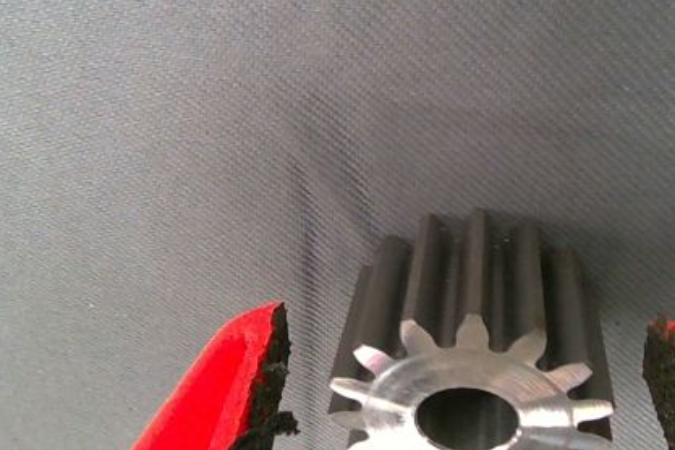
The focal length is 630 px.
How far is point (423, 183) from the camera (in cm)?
10.3
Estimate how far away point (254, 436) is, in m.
0.073
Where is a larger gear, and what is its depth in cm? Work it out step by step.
Pixel: (471, 376)
Endpoints: (331, 380), (600, 340)
Size in pixels = sqrt((600 - 331)**2 + (380 - 340)**2) = 272 px
True size ~ 3.8 cm
Distance = focal length * true size / size in pixels = 630 * 3.8 / 272 = 8.8 cm
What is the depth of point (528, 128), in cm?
9.5
